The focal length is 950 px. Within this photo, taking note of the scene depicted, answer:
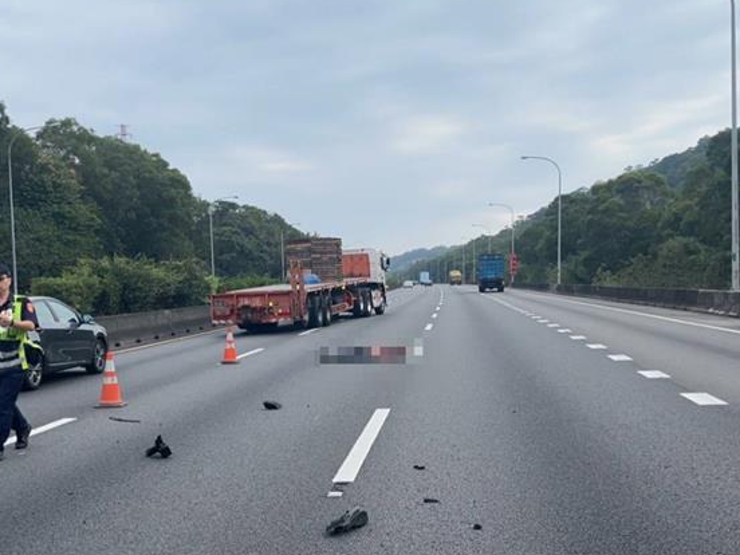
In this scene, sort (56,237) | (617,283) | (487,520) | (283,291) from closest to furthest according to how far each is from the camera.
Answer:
1. (487,520)
2. (283,291)
3. (56,237)
4. (617,283)

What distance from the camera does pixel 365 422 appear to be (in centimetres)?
962

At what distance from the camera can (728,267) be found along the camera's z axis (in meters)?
59.8

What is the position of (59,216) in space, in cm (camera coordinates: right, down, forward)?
(-2289, -449, 6997)

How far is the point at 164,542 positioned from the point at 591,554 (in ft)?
7.70

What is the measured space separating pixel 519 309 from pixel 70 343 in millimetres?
29820

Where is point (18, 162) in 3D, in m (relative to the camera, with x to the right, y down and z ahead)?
(-25.24, -8.20, 68.10)

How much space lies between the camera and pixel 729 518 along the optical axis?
5.59 metres

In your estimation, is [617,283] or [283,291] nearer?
[283,291]

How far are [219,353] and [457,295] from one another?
192 feet

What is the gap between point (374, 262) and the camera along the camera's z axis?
4011 cm

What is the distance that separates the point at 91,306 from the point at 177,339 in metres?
3.37

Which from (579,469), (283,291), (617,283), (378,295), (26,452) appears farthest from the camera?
(617,283)

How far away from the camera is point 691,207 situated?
79.6m

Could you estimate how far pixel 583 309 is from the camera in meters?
41.3

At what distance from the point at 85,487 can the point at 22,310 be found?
227 centimetres

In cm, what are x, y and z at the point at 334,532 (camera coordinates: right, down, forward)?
(-20, 147, 542)

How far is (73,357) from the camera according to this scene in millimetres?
15155

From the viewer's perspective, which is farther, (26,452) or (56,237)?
(56,237)

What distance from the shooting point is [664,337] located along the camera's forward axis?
21790 mm

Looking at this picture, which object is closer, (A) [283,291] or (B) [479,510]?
(B) [479,510]

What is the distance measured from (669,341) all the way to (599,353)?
3.72 metres

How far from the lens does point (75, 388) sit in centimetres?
1388
